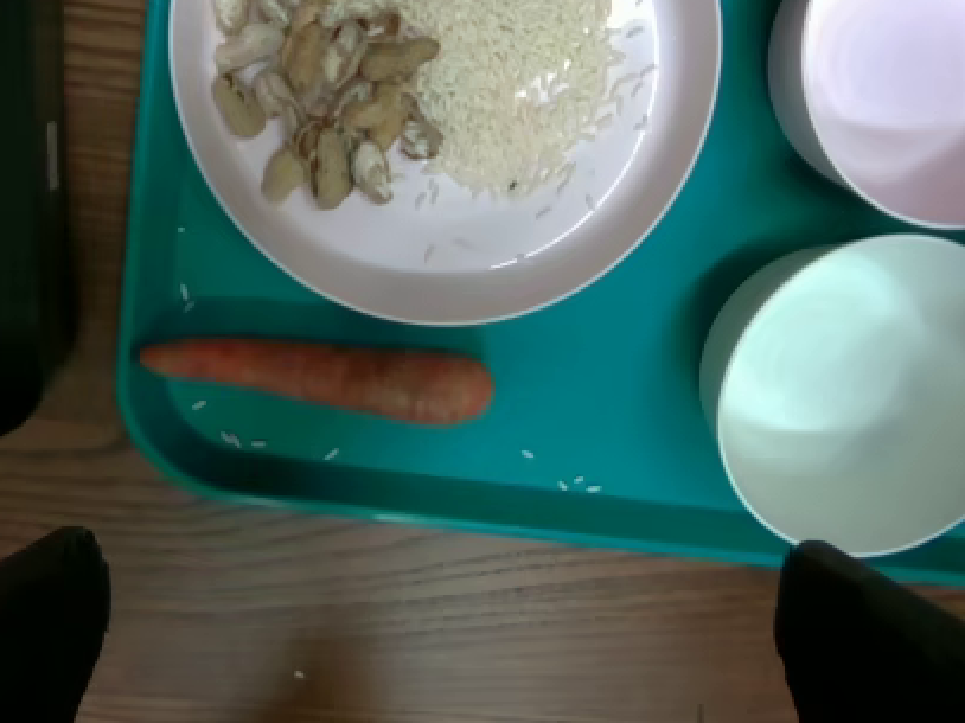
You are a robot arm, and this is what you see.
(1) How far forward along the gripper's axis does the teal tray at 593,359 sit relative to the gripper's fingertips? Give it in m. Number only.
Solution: 0.194
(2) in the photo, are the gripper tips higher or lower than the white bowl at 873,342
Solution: lower
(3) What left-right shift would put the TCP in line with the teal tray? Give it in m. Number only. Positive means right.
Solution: +0.059
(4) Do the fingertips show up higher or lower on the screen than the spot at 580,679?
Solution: higher
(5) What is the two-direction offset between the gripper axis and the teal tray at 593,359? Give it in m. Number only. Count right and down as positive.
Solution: +0.059, +0.084
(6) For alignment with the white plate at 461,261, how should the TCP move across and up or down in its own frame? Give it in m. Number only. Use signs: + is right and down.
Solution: +0.006, +0.043
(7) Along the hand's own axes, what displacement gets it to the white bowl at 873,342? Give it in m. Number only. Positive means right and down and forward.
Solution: +0.174, +0.081, +0.202
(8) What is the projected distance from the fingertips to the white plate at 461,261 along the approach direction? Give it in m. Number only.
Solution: 0.196
